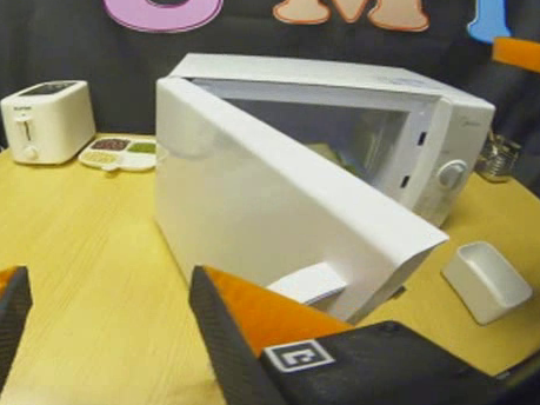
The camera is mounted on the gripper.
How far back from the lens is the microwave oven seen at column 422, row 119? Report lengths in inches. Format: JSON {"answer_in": 17.7}
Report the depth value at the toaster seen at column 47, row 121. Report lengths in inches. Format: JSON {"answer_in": 21.4}
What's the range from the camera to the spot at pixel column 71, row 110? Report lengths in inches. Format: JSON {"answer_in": 23.6}
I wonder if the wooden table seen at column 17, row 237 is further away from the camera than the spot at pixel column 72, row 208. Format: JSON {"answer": false}
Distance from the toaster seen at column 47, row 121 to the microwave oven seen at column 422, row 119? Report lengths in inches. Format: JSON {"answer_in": 23.2}
